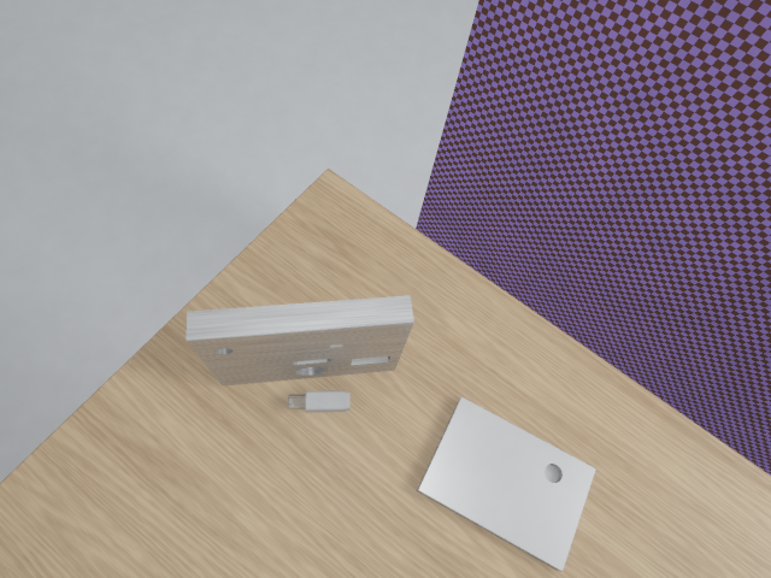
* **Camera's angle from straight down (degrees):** 25
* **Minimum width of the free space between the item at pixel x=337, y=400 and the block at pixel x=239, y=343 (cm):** 1.4
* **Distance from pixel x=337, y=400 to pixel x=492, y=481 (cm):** 14.6
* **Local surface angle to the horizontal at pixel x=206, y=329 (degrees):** 0
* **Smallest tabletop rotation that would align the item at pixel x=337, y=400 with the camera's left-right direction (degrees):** 2
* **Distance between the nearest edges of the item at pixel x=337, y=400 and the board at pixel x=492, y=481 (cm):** 8.1
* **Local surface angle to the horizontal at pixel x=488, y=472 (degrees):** 0
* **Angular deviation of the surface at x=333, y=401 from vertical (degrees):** 88
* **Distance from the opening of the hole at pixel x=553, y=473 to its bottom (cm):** 0.8
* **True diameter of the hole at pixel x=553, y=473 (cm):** 1.6
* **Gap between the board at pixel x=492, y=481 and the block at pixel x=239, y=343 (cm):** 6.3
